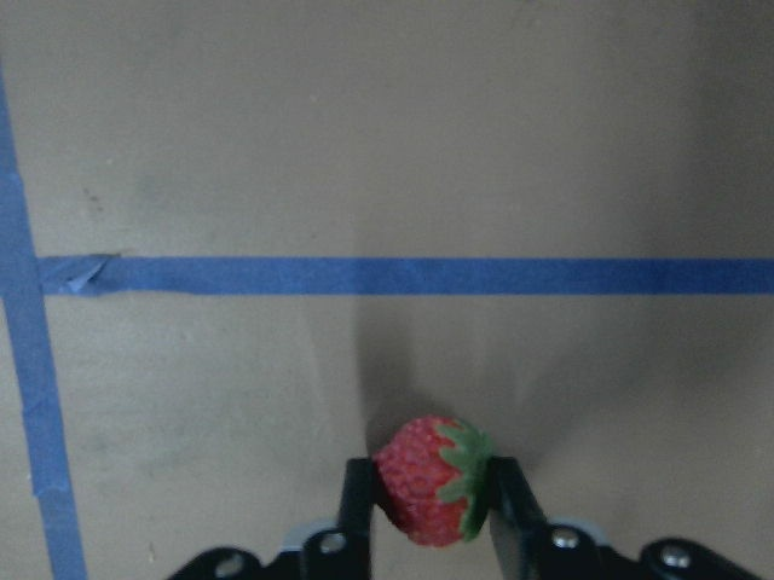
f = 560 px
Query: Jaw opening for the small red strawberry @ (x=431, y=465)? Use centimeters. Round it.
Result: 3
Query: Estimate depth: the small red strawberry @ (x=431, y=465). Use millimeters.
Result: 140
